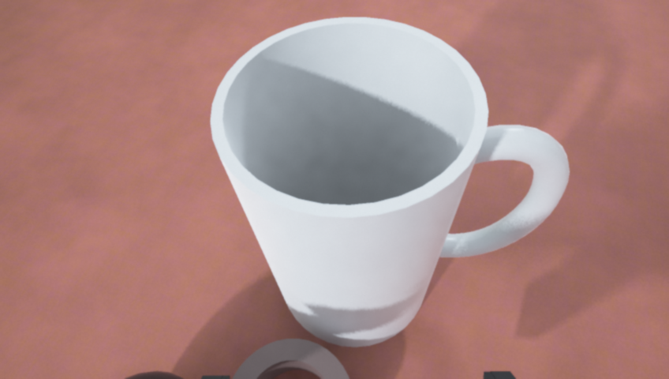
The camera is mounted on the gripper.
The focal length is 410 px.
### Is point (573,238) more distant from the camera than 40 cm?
No

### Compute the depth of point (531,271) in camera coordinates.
19.2 cm

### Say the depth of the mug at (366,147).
16.7 cm

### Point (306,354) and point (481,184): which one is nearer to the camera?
Point (306,354)

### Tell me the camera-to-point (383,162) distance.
17.1 cm

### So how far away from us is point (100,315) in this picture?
19.1 cm

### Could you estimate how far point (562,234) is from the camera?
20.1 cm

